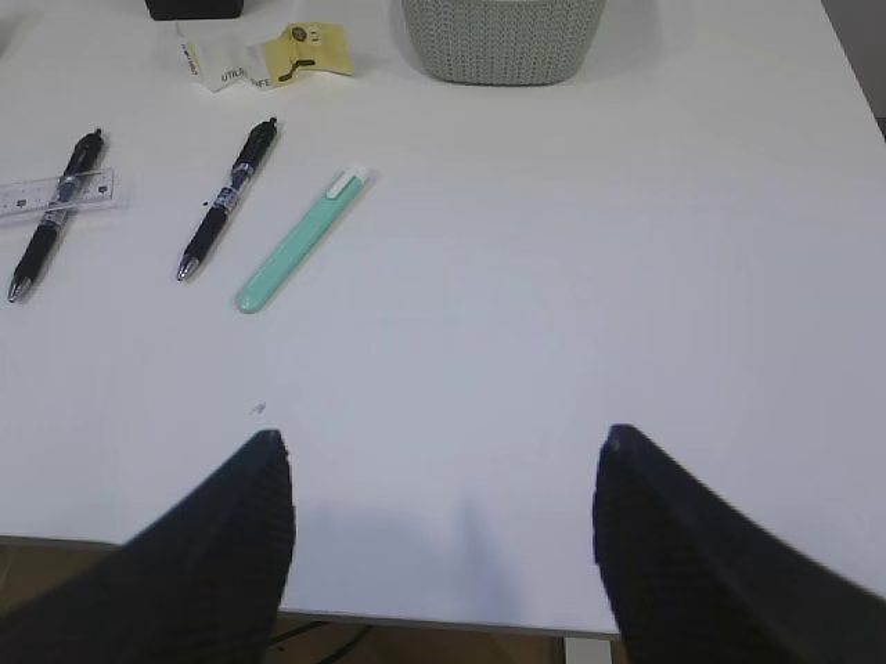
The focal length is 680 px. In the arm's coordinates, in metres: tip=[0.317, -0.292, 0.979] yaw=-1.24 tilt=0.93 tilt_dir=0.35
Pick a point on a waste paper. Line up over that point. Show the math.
Waste paper: at (263, 54)
Where the gripper would land: (442, 590)
Error right in the image ≈ -0.125 m
Error up in the image ≈ 0.365 m
Image right, in the arm's axes = (cos(yaw), sin(yaw)) = (cos(-1.24), sin(-1.24)) = (0.325, -0.946)
Image up, in the arm's axes = (-sin(yaw), cos(yaw)) = (0.946, 0.325)
Move = error right * image right + error up * image up = -0.125 * (0.325, -0.946) + 0.365 * (0.946, 0.325) = (0.305, 0.237) m
New position = tip + move = (0.317, -0.292) + (0.305, 0.237) = (0.622, -0.055) m
Length of the move = sqrt(0.305^2 + 0.237^2) = 0.386 m
Lined up before moving (within 0.02 m)? 0.386 >= 0.02, so no
